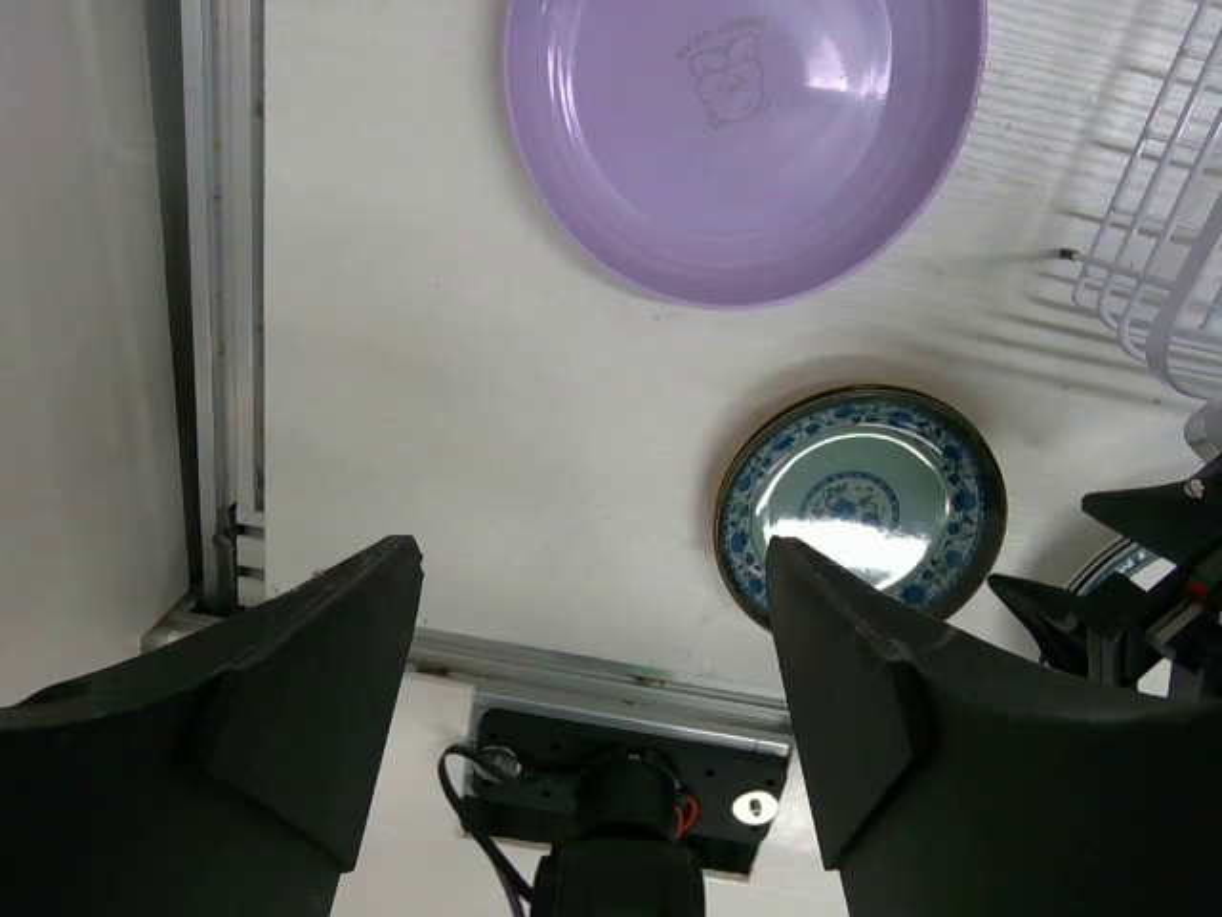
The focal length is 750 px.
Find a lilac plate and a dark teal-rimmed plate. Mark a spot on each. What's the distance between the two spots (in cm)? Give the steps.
Lilac plate: pixel (732, 151), depth ≈ 34.3 cm
Dark teal-rimmed plate: pixel (881, 476), depth ≈ 39.2 cm
Difference in the image plane ≈ 17.3 cm
Depth difference = 39.2 - 34.3 = 4.9 cm
Distance = √(difference in the image plane² + depth difference²) = √(17.3² + 4.9²) = 18.0 cm
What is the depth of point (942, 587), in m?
0.41
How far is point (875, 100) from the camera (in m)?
0.33
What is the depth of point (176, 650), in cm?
8.9
